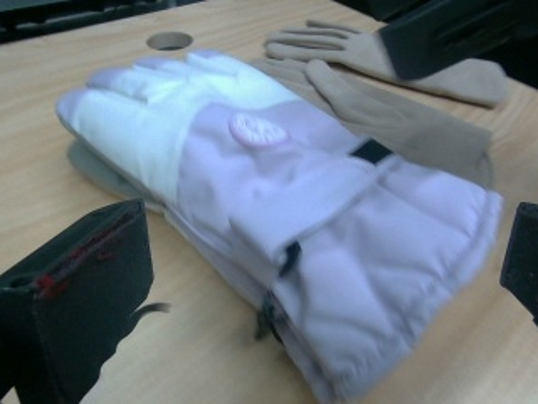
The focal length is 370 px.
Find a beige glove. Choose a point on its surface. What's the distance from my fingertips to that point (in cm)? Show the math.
Where the fingertips would meet: pixel (325, 223), depth ≈ 11.2 cm
Beige glove: pixel (437, 140), depth ≈ 29.3 cm
Forward = object depth - fingertip depth = 29.3 - 11.2 = 18.1 cm
Right of the fingertips ≈ 10.8 cm
Down from the fingertips ≈ -5.6 cm
Total distance = √(forward² + right² + down²) = √(18.1² + 10.8² + (-5.6)²) = 21.8 cm
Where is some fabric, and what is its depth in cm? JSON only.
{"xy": [348, 239], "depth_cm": 14.3}
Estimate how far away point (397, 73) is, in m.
0.14
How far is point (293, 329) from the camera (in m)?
0.14
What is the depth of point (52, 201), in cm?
23.5
